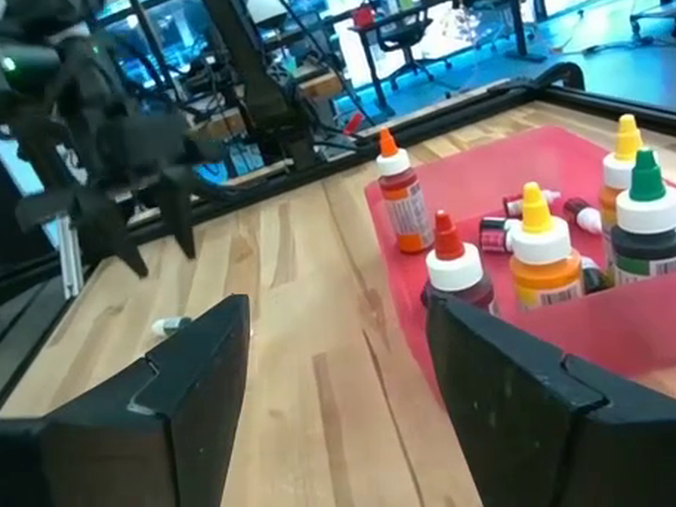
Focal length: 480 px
Is the breadth of the red-filled bottle located at column 401, row 189 smaller than 7.5 centimetres? Yes or no?
Answer: Yes.
I need the length of the red-filled bottle located at column 401, row 189. [centimetres] Round it. Number only.
Answer: 12
Depth check: which is nearer the camera, the green cap or the small vial located at column 582, row 213?
Answer: green cap
How far back from the lens is the red-filled bottle located at column 401, row 189? [centimetres] Round it. Number only.
Answer: 43
If you measured straight from the green cap located at column 648, row 188 to the small vial located at column 582, row 213 with a ruler, what would you get? [centimetres] Round it. Number only.
Answer: 17
